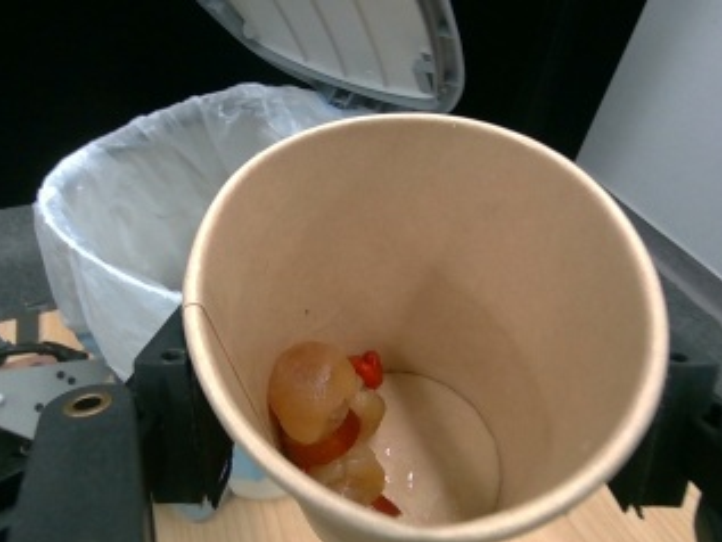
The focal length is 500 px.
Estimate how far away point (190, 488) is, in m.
0.08
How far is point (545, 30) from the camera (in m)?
1.31
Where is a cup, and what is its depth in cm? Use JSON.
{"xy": [509, 263], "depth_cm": 11.1}
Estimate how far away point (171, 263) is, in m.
0.38
